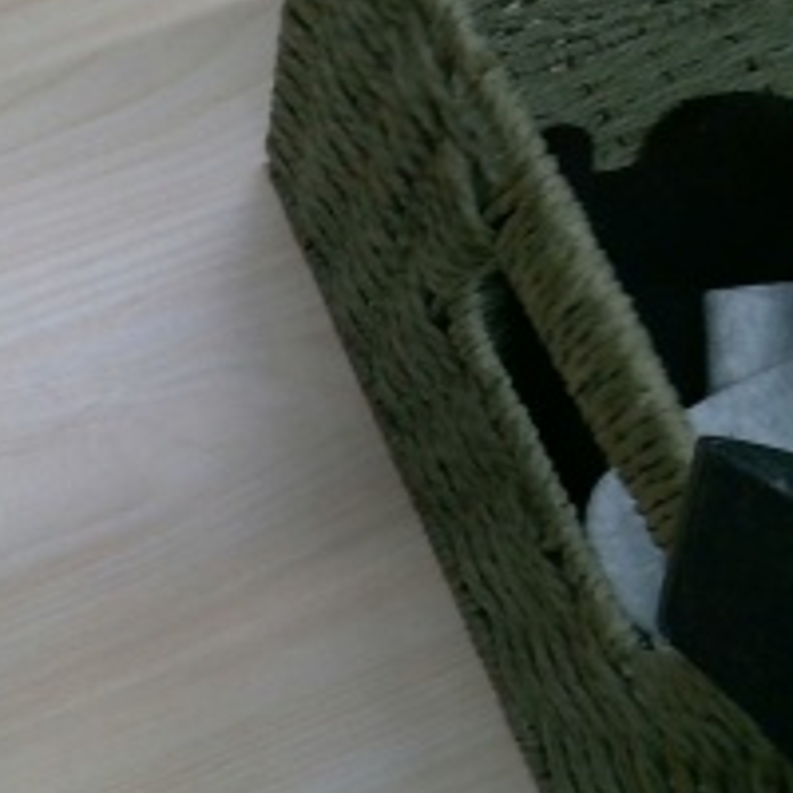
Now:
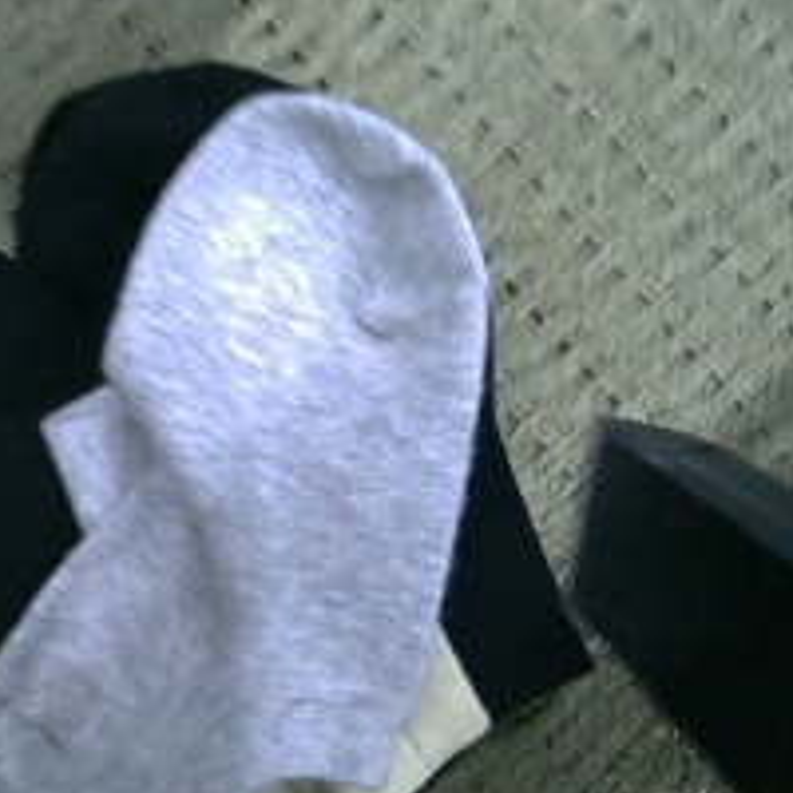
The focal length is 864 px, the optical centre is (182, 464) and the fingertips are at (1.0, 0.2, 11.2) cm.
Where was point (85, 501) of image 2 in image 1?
[731, 360]
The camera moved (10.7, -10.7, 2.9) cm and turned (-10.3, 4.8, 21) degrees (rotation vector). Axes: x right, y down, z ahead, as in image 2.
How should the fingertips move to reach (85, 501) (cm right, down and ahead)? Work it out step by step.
In image 1: (731, 360)
Lens distortion: small
Without the rotation = (731, 360) rotated by (10.3, -4.8, -21) degrees = (562, 26)
Shift in x = 562 - 85 = 477 px
Pixels from centre = 562 - 182 = 380 px
Depth = (focal length * move right - pixels from centre * move ahead) / shift = (864 * 10.7 - 380 * 2.9) / 477 = (9244.8 - 1102) / 477 = 8142.8 / 477 = 17.1 cm
Right of the camera = (x - centre x) * depth / focal length = (85 - 182) * 17.1 / 864 = -1.9 cm
Down from the camera = (y - centre y) * depth / focal length = (501 - 464) * 17.1 / 864 = 0.7 cm
Offset = (right, down, depth) - fingertips = (-1.9, 0.7, 17.1) - (1.0, 0.2, 11.2) = (-2.9, 0.5, 5.9) cm
Would the fingertips close on that exact spot? no
